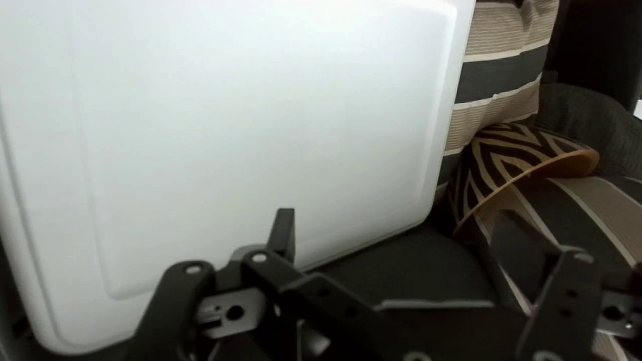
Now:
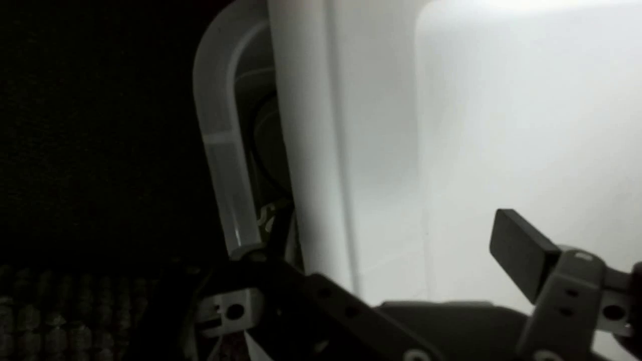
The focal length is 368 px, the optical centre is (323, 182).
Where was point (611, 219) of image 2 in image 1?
[278, 135]
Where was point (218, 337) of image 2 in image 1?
on the gripper
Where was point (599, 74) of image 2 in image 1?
[270, 28]
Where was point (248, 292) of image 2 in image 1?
on the gripper
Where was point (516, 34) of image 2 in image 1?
out of view
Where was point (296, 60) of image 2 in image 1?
out of view
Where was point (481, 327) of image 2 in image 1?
on the gripper
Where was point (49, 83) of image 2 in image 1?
out of view
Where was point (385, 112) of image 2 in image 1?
out of view
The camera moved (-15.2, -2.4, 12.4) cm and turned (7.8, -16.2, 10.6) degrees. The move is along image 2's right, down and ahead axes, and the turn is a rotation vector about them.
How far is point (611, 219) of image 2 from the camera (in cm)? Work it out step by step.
In image 1: (278, 135)
Lens distortion: small
Corrected for the turn = (278, 135) rotated by (-7.8, 16.2, -10.6) degrees = (379, 185)
Parallax in x = 379 - 611 = -232 px
Pixels from centre = 379 - 323 = 56 px
Depth = (focal length · move right - pixels from centre · move ahead) / parallax = (368 · (-15.2) - 56 · 12.4) / (-232) = (-5593.6 - 694.4) / (-232) = -6288 / (-232) = 27.1 cm
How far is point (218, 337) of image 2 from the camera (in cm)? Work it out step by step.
In image 1: it moves with the camera, so can't triangulate
Estimated depth ≈ 11.2 cm
